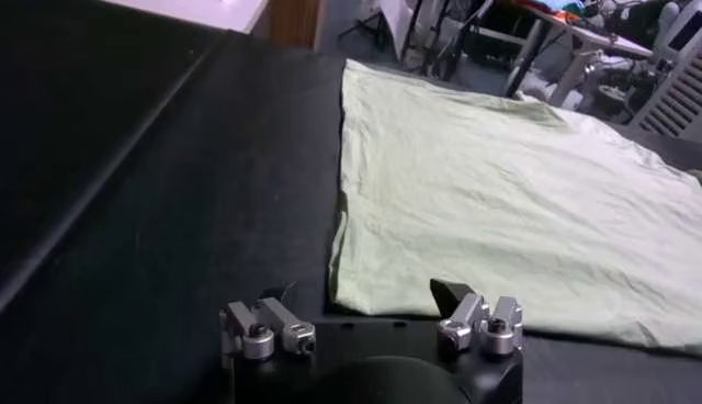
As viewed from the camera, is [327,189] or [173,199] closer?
[173,199]

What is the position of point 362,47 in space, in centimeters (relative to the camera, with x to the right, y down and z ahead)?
(9.7, -137.8, 319.1)

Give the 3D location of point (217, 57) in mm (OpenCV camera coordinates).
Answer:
(-182, -198, 489)

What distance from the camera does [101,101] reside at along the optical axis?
0.352m

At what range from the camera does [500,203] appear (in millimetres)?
381

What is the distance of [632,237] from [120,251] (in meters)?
0.488

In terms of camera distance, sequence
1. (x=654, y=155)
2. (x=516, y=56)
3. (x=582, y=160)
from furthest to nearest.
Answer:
(x=516, y=56) → (x=654, y=155) → (x=582, y=160)

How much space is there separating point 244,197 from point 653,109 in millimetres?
1759

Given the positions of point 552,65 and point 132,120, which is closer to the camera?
point 132,120

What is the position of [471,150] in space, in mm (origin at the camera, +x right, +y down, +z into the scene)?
(152, -67, 457)

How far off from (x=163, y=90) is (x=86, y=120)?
0.301ft

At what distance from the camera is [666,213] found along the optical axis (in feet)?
1.494

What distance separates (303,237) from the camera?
28.4cm

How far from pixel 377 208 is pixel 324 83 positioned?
0.255 metres

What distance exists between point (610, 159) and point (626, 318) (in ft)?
1.105

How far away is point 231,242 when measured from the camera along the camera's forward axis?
0.863 ft

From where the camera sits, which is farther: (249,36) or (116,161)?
(249,36)

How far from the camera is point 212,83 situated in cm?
43.2

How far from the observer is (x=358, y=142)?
410 mm

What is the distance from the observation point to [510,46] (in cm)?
376.5

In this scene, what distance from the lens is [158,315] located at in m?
0.210

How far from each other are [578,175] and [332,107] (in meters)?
0.339

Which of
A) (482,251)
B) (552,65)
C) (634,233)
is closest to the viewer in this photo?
(482,251)
